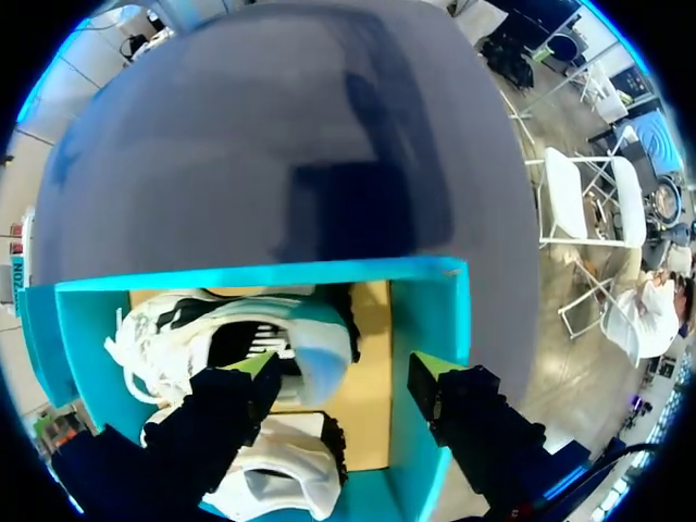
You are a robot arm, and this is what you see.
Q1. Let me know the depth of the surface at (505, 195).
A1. 242 millimetres

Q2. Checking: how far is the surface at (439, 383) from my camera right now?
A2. 70 millimetres

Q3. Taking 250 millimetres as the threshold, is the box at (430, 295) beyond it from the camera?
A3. no

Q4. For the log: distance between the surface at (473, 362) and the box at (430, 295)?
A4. 192 millimetres

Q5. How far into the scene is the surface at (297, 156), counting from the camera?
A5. 233 millimetres

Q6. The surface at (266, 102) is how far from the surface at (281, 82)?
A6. 42 millimetres

